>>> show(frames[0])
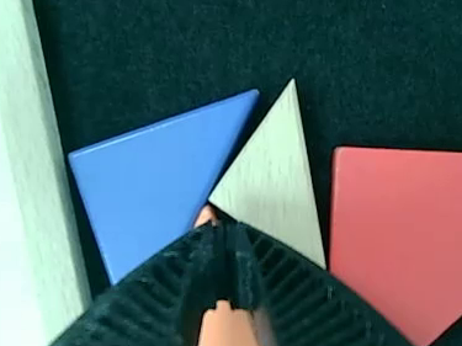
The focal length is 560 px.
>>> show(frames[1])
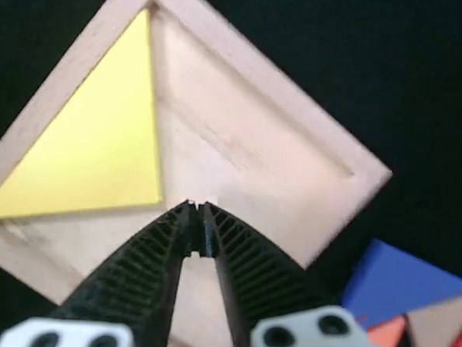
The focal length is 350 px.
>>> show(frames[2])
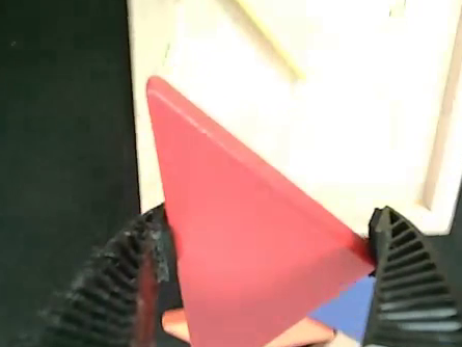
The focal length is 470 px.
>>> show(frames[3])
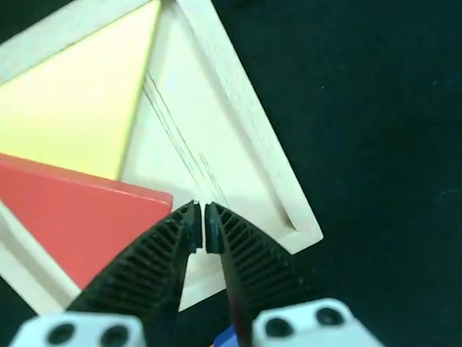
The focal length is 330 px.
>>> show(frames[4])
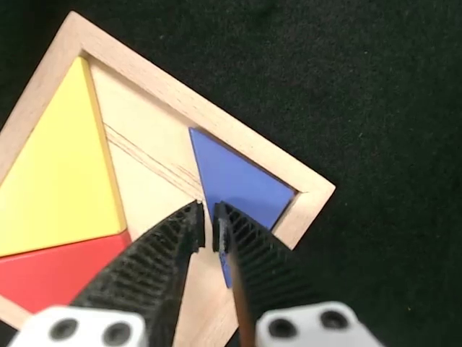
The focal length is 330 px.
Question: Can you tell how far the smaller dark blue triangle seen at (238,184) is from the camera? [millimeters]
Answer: 133 mm.

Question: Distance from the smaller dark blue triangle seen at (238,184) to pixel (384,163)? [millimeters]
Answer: 63 mm.

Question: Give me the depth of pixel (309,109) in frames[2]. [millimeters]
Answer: 173 mm.

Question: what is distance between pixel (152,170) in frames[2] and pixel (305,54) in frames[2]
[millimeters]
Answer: 69 mm.

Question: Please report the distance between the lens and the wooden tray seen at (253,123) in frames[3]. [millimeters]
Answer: 131 mm.

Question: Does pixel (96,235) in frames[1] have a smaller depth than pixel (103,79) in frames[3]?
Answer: No.

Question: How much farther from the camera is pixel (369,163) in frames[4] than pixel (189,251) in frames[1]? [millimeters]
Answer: 20 mm.

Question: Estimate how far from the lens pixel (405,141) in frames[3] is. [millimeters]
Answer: 145 mm.

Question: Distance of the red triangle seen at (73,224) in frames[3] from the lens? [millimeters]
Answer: 126 mm.

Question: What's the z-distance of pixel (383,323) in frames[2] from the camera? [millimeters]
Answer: 89 mm.

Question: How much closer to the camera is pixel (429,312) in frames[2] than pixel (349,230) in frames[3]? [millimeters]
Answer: 65 mm.

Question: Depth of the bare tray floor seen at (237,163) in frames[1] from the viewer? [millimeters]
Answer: 141 mm.

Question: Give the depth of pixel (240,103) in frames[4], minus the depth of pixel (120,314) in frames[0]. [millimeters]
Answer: 36 mm.

